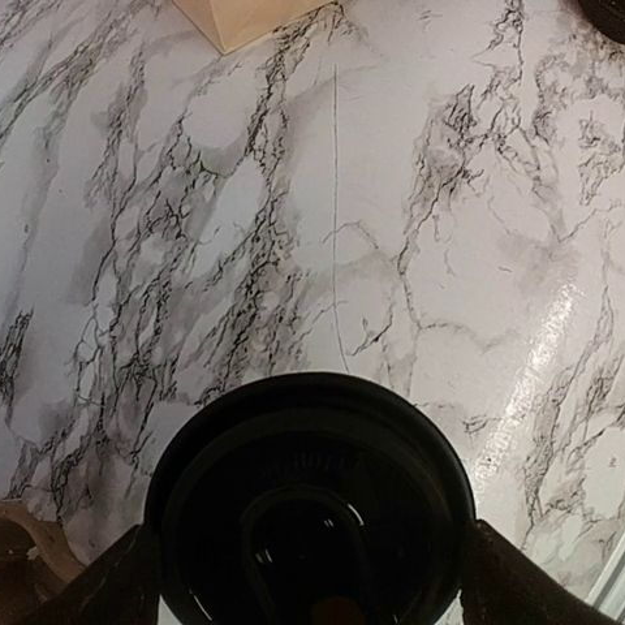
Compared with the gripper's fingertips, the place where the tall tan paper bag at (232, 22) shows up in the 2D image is higher.
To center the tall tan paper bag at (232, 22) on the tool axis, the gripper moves 4.6 cm to the left and 16.0 cm up.
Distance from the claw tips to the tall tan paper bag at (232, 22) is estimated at 27.4 cm.
